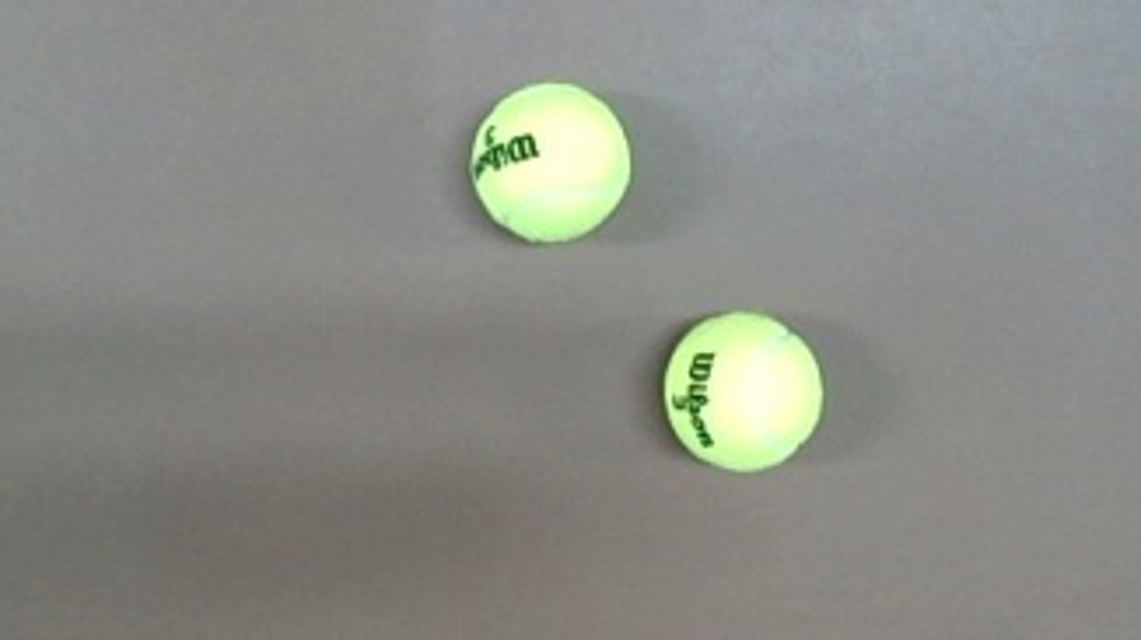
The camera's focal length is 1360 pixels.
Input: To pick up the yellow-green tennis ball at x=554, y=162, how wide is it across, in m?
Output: About 0.065 meters across.
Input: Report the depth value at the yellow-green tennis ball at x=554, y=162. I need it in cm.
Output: That's 55.9 centimeters.
